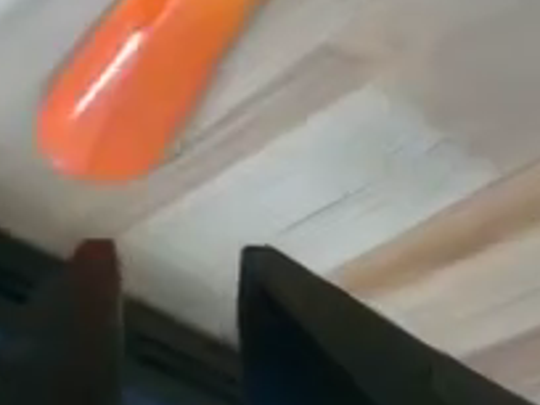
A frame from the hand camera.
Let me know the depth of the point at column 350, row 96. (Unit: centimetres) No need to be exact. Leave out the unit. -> 13
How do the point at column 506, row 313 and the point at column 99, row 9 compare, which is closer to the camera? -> point at column 99, row 9
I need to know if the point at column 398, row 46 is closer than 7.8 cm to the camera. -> nope
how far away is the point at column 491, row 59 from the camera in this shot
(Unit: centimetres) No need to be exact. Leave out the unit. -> 13
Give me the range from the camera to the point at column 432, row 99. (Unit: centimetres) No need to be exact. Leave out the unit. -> 13
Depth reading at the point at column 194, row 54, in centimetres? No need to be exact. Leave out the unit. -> 12
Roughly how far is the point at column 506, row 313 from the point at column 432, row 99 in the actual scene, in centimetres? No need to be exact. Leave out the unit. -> 6
